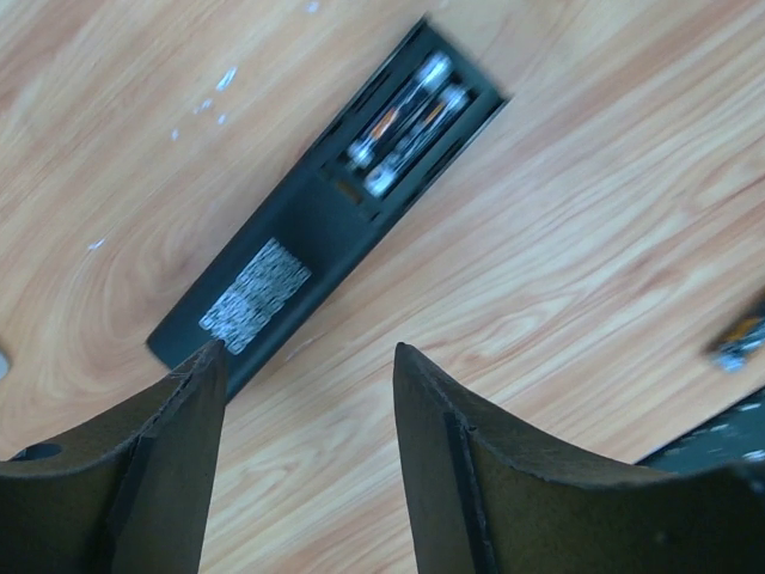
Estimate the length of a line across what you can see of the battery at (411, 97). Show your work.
True size: about 4.5 cm
Opposite edges: (353, 163), (448, 57)
Size in the image = sqrt((448 - 353)^2 + (163 - 57)^2) = 142 px
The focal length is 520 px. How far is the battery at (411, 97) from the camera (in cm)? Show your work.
Depth = focal length * true size / size in the image = 520 * 4.5 / 142 = 16.5 cm
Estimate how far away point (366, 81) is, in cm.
17.3
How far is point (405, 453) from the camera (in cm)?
12.7
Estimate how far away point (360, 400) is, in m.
0.204
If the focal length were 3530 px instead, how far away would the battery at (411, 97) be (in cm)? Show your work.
Depth = focal length * true size / size in the image = 3530 * 4.5 / 142 = 111.9 cm
